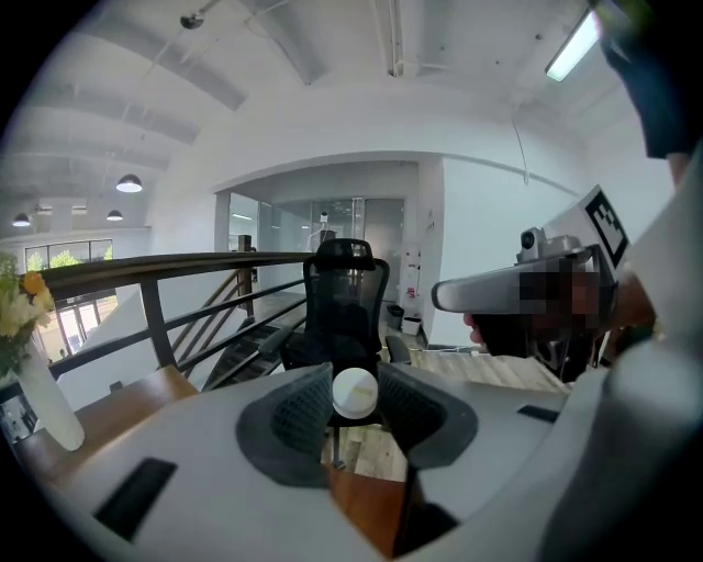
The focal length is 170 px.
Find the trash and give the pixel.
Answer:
(355,394)

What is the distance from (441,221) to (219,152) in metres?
3.631

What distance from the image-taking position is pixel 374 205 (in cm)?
341.5

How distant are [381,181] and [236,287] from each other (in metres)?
3.358

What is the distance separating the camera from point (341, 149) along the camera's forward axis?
1537 millimetres

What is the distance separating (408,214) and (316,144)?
221.8 cm

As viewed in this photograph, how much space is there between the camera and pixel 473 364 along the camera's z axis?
1364 mm

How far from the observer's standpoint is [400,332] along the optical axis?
2.190m

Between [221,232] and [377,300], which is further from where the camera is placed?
[221,232]

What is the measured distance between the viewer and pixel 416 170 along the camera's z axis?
291.6 cm

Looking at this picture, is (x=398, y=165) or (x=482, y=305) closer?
(x=482, y=305)

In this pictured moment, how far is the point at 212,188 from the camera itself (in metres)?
2.148

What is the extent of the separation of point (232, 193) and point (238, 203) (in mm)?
415

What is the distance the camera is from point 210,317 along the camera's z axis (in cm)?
174.5

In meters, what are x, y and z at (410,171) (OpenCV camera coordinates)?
(1.237, -2.297, 2.952)

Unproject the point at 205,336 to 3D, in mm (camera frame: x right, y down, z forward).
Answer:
(-1861, 703, 1669)

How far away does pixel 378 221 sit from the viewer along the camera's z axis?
11.316 feet

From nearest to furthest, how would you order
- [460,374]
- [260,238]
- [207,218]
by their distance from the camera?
[460,374] < [207,218] < [260,238]
